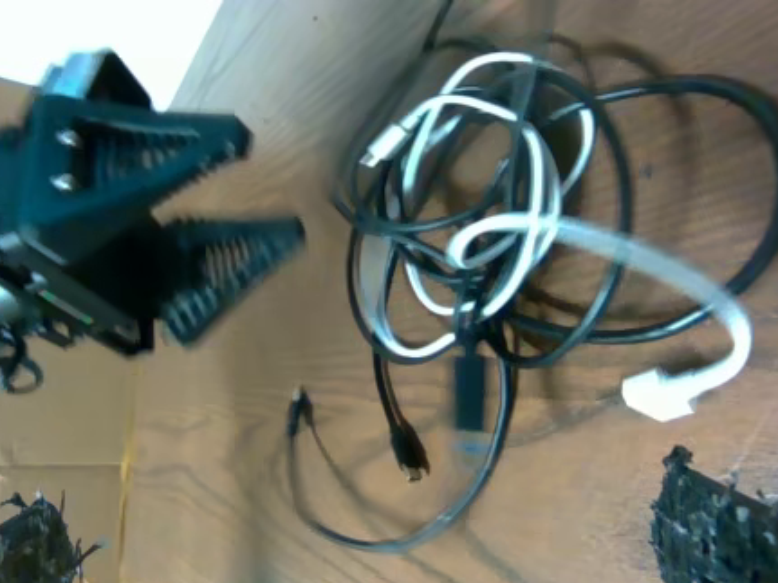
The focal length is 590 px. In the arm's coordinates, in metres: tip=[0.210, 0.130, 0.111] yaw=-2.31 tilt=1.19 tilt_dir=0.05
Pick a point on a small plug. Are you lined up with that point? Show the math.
Small plug: pixel (408, 450)
Spot straight below the gripper: (753, 521)
Error right in the picture ≈ -0.151 m
Error up in the picture ≈ 0.028 m
Picture right, in the arm's axes = (cos(yaw), sin(yaw)) = (cos(-2.31), sin(-2.31)) = (-0.674, -0.739)
Picture up, in the arm's axes = (-sin(yaw), cos(yaw)) = (0.739, -0.674)
Move = error right × picture right + error up × picture up = -0.151 × (-0.674, -0.739) + 0.028 × (0.739, -0.674) = (0.122, 0.093) m
New position = tip + move = (0.210, 0.130) + (0.122, 0.093) = (0.332, 0.223) m
Distance to move = √(0.122² + 0.093²) = 0.153 m
Lined up (within 0.02 m)? 0.153 ≥ 0.02, so no
